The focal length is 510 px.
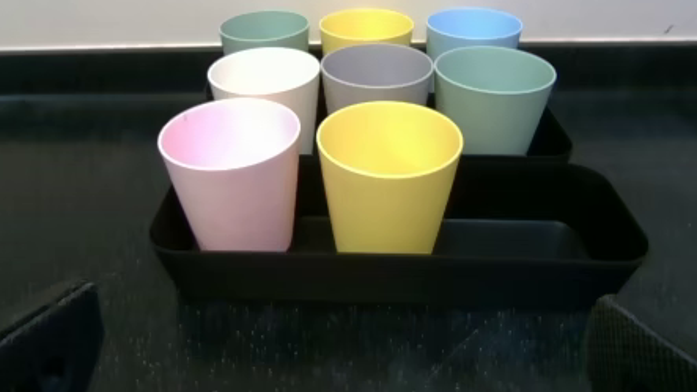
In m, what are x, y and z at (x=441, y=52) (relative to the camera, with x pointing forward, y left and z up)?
(0.392, -0.071, 0.111)

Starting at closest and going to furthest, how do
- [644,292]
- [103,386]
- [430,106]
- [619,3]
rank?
1. [103,386]
2. [644,292]
3. [430,106]
4. [619,3]

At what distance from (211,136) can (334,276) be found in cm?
10.4

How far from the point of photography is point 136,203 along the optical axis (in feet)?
1.19

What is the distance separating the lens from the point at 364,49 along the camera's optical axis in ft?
1.19

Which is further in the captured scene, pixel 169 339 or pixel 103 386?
pixel 169 339

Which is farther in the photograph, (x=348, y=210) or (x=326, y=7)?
(x=326, y=7)

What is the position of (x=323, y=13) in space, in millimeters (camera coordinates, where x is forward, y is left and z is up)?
(461, 24, 169)

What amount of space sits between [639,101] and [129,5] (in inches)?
19.00

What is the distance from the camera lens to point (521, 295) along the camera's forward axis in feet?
0.90

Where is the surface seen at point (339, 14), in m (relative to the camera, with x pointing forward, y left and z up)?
(0.413, 0.008, 0.150)

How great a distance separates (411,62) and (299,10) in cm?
15.8

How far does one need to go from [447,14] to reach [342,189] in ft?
0.77

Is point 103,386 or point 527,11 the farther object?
point 527,11

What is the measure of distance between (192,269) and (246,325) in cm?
4.2

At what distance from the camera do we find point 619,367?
0.301ft

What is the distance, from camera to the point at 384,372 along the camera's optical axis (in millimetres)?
256

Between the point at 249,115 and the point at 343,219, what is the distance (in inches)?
3.24

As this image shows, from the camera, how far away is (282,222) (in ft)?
0.93

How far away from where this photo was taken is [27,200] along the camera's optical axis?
0.37m

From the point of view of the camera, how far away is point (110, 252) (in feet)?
1.05

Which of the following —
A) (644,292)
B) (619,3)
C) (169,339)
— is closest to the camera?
(169,339)

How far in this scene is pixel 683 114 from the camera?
46.2 centimetres
